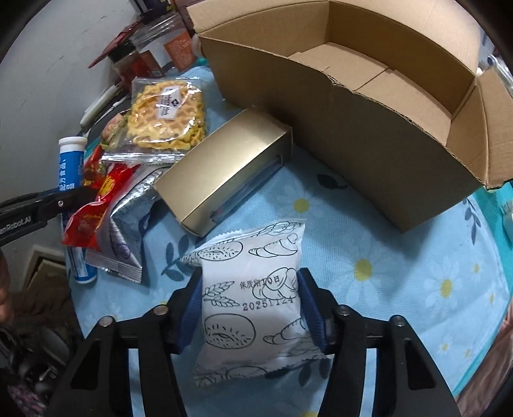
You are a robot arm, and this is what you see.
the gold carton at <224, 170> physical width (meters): 0.052
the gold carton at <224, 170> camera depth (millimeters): 123
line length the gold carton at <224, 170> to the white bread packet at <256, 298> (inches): 3.1
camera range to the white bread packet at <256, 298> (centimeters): 9.4
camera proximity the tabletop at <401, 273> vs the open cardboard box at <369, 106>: open cardboard box
